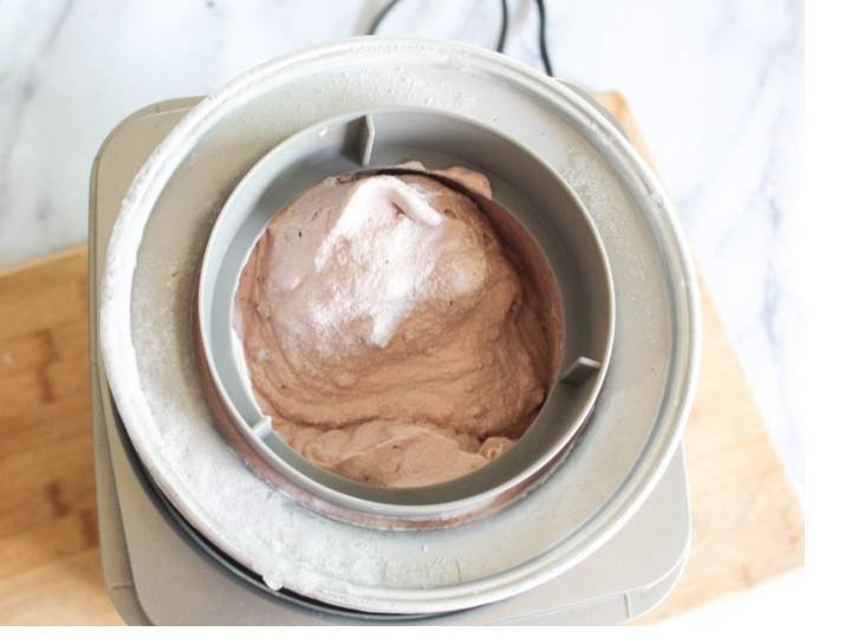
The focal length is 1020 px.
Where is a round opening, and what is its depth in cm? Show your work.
Pixel: (526, 215)
Edges: (210, 396), (593, 229)
Size in pixels = sqrt((593 - 210)**2 + (396 - 229)**2) = 418 px
Actual size ~ 13.0 cm
Distance from the camera = focal length * actual size / size in pixels = 1020 * 13.0 / 418 = 31.7 cm
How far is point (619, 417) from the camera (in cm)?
31.5
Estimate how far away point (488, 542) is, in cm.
30.6
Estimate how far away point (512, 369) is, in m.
0.35
